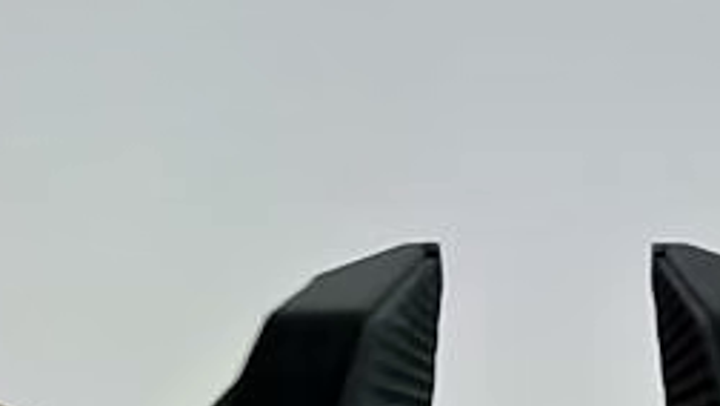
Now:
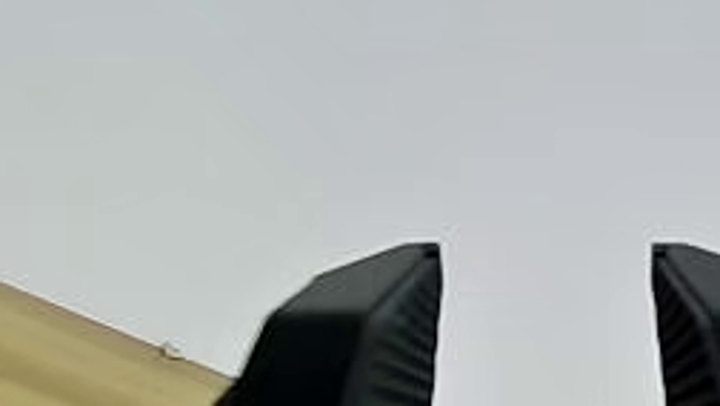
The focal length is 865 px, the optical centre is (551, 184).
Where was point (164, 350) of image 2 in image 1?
out of view
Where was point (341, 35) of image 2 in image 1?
[265, 118]
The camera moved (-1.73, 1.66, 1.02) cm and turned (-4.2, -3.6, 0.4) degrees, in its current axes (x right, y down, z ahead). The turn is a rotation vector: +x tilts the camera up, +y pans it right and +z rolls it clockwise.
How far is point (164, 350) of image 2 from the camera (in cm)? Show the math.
In image 1: out of view, so can't triangulate
Estimated depth ≈ 71.7 cm
